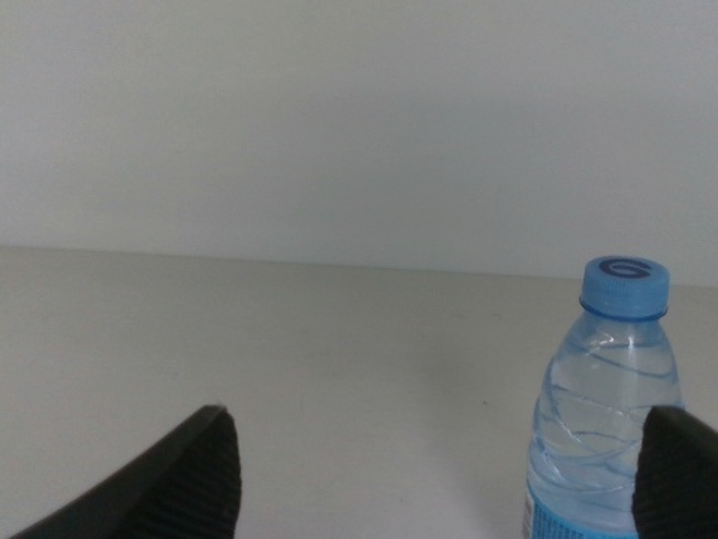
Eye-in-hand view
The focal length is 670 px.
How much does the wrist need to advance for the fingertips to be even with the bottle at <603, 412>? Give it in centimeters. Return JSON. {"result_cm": 11.7}
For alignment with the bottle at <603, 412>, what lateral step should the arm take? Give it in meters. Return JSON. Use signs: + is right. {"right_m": 0.067}
